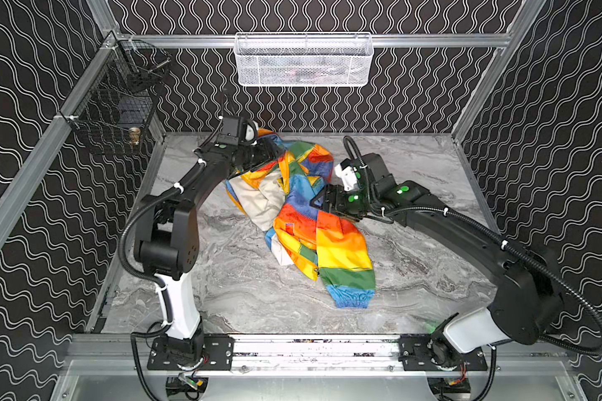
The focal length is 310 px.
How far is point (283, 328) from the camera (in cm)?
79.6
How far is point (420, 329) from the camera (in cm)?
79.7
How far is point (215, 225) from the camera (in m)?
0.976
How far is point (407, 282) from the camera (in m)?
0.867
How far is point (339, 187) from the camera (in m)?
0.732
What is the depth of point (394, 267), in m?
0.893
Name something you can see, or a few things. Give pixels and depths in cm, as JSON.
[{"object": "aluminium front rail", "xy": [279, 357], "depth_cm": 76.2}, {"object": "brass object in basket", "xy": [135, 131], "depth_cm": 82.0}]
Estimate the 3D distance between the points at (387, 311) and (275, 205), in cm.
43.5
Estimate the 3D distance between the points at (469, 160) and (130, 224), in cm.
117.7
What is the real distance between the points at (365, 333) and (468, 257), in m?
0.411
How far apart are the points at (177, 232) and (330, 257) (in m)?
0.503
